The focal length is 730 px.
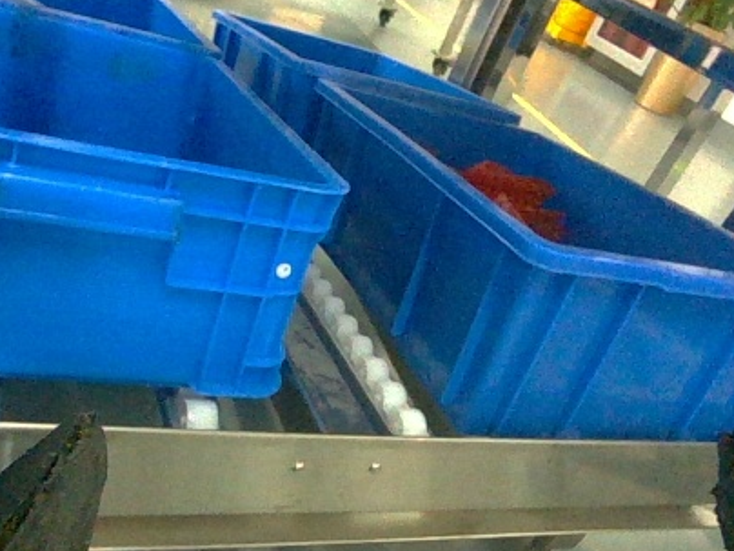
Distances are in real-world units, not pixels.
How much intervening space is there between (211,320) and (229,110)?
0.292 metres

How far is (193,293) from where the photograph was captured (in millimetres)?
457

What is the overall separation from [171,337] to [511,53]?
98.2 cm

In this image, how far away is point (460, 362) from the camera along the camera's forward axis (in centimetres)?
57.7

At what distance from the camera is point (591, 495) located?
2.157 ft

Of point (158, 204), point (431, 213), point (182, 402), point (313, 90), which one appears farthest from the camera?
point (313, 90)

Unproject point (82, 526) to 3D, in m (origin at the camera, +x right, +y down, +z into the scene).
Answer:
(-0.039, 0.035, 0.097)

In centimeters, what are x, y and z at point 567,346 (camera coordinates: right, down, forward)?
(15.1, 5.4, 56.8)

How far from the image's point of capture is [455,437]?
1.880 feet

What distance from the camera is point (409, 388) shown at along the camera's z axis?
0.605m

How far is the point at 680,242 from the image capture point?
31.18 inches

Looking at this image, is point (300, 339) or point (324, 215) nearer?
point (324, 215)

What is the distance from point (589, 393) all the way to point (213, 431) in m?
0.310

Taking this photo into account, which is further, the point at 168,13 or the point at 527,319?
the point at 168,13

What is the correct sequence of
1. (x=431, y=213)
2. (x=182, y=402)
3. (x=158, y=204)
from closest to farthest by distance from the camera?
(x=158, y=204), (x=182, y=402), (x=431, y=213)

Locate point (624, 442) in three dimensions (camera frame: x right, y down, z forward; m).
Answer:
(0.220, 0.144, 0.650)

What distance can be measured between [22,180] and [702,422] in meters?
0.620

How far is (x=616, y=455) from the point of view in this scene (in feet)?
2.129

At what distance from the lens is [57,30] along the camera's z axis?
745mm

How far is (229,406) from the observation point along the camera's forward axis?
1.692 ft

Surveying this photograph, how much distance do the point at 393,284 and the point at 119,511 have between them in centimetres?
33.3

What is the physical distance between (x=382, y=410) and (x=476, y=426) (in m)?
0.074
